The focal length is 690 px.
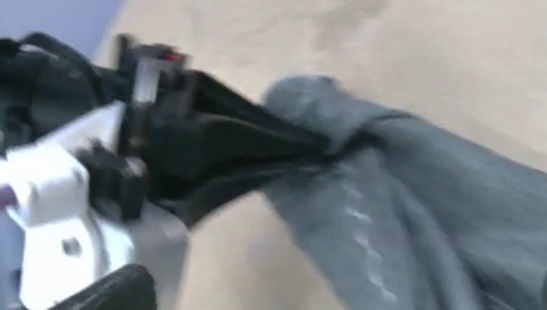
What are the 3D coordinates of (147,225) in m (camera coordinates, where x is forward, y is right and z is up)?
(0.221, -0.039, -0.022)

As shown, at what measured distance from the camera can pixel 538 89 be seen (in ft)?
0.920

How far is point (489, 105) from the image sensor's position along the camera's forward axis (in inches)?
11.70

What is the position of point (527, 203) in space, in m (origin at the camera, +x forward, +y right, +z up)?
(0.252, 0.097, -0.018)

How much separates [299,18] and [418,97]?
122 millimetres

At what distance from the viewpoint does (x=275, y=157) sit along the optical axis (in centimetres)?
32.5

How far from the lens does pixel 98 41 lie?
71.0cm

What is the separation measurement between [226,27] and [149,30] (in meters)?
0.118

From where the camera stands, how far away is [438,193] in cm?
28.9

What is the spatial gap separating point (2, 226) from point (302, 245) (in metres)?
0.498

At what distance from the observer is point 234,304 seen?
0.404 m

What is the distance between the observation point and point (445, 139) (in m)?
0.289

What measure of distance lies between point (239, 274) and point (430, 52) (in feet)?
0.562

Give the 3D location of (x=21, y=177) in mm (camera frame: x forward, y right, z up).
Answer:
(208, -72, -7)

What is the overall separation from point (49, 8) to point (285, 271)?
42.2 cm

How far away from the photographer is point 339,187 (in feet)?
1.079

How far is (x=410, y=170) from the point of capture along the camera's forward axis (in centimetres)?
30.3
